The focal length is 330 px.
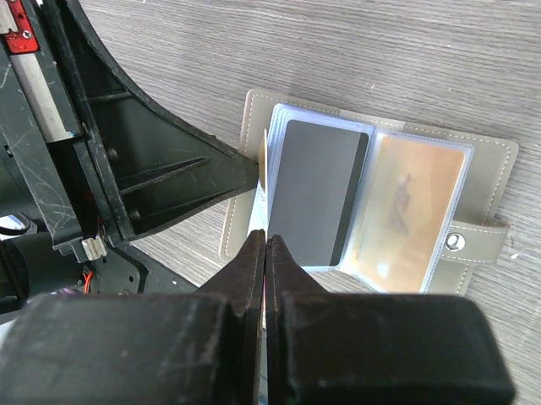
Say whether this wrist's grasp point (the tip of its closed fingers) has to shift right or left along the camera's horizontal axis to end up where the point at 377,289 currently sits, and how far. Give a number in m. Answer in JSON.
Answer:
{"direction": "right", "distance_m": 0.064}

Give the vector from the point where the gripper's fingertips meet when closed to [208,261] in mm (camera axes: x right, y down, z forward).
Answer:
(-51, 32, 131)

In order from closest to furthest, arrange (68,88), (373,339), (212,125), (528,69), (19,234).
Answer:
(373,339), (68,88), (528,69), (212,125), (19,234)

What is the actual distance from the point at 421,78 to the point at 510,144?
6.0cm

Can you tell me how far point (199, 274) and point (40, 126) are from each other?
198 millimetres

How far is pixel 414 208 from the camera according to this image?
17.0 centimetres

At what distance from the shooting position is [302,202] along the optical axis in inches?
7.51

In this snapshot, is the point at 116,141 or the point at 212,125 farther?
the point at 212,125

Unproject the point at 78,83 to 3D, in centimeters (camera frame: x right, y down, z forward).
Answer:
(-7.1, -4.4, 12.0)

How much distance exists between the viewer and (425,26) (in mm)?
186

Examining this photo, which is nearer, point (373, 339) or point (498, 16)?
point (373, 339)

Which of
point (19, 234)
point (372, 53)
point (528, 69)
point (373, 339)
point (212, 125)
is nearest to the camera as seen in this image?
point (373, 339)

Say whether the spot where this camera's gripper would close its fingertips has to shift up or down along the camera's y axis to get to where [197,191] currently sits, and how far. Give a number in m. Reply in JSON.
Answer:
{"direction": "up", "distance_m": 0.023}

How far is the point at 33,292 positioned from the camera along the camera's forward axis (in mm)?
294

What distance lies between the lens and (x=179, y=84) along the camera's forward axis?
0.271m

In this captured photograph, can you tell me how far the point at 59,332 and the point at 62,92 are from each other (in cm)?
10.6

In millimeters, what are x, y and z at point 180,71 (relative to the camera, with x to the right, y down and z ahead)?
(-74, -107, 269)

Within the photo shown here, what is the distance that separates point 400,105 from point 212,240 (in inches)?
6.84

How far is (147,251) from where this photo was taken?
0.314 meters

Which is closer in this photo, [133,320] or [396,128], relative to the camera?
[133,320]

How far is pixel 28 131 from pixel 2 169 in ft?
0.067

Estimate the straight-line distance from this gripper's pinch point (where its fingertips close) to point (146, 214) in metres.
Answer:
0.059

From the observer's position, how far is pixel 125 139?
14.5 cm

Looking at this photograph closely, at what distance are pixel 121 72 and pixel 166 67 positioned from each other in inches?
6.32

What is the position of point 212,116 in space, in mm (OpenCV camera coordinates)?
(-46, -67, 260)

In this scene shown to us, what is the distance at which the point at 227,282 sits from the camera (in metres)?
0.090

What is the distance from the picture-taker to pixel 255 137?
0.237 m
